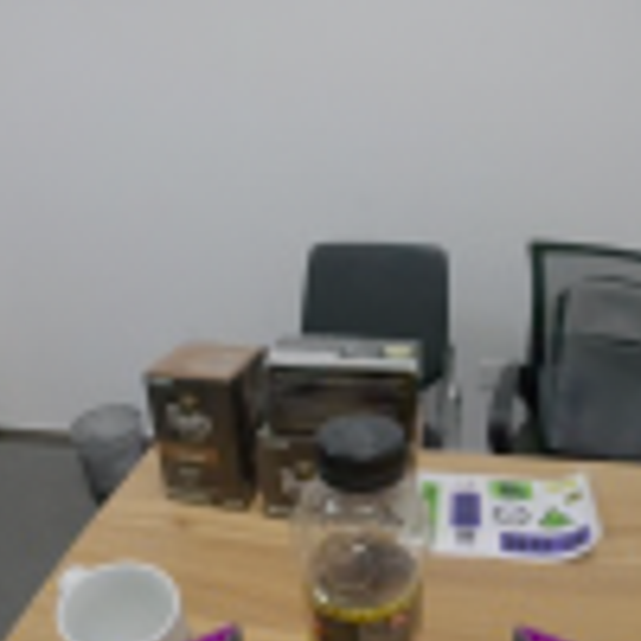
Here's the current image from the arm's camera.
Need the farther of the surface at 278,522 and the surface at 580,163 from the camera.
the surface at 580,163
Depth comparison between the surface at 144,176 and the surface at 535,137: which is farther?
the surface at 144,176
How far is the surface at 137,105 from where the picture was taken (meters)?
1.71 metres
